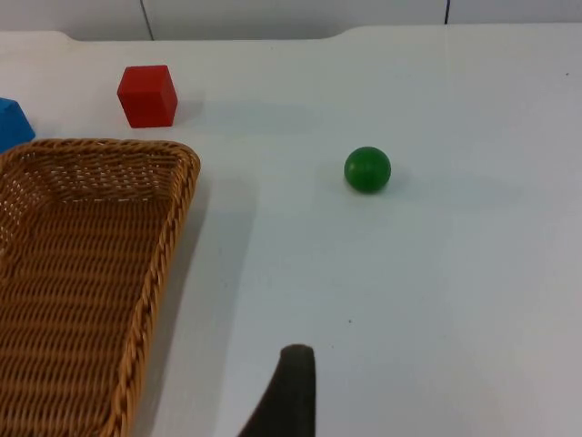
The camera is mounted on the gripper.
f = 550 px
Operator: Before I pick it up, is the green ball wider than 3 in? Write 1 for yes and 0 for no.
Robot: 0
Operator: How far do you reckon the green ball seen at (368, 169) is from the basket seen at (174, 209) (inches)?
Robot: About 7 in, straight-line.
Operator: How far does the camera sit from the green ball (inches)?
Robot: I'd say 20 in.
